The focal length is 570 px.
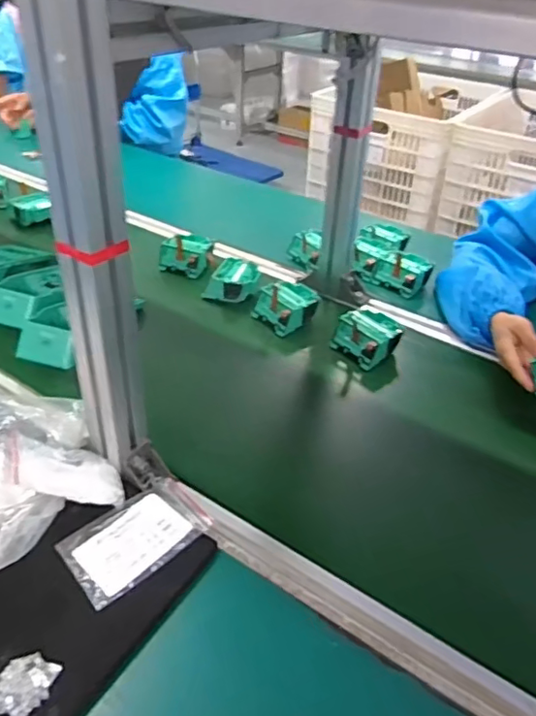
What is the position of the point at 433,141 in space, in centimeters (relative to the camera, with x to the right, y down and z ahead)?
(45.2, -59.1, 149.8)

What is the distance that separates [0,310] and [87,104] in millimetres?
468

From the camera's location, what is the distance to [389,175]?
162.0 cm

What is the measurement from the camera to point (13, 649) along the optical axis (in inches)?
17.99

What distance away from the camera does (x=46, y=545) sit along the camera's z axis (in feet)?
1.71

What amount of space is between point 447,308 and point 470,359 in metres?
0.10

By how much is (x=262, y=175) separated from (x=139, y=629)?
2.50m

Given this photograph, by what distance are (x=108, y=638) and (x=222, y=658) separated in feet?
0.29

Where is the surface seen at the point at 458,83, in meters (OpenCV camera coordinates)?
(0.659, -0.944, 1.878)

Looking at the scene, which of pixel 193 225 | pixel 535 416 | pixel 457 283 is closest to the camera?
pixel 535 416

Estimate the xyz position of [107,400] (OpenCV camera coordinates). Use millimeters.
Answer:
(-146, 36, 532)

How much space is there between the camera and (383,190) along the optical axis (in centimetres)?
168.2

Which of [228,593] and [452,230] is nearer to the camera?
[228,593]

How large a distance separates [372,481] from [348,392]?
13.7 cm

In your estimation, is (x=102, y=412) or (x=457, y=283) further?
(x=457, y=283)

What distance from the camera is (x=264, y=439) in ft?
2.17

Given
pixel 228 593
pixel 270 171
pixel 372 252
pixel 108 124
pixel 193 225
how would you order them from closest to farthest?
pixel 108 124
pixel 228 593
pixel 372 252
pixel 193 225
pixel 270 171

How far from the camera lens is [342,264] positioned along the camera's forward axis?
33.70 inches

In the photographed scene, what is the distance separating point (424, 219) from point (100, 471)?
133.7 cm

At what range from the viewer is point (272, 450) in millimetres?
655

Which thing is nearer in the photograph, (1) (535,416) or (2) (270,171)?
(1) (535,416)

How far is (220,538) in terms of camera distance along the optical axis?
54.2 centimetres

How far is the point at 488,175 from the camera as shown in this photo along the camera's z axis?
1.47m
